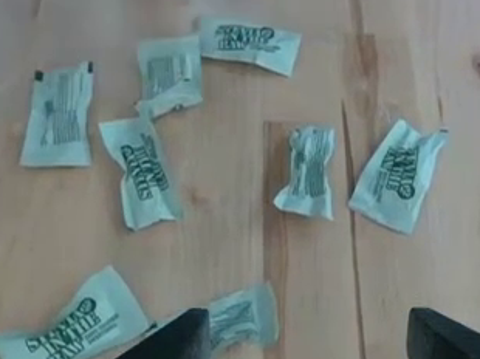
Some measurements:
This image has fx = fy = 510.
**Question:** Nudge the stray packet at (56,144) a little rightward in the picture: are the pale green packet at (394,181) and the stray packet at (56,144) then closer together or further apart?
**Answer:** closer together

**Question:** Moving rightward in the image from the stray packet at (56,144), is the gripper heading toward or away from the pale green packet at (394,181)?
**Answer:** toward

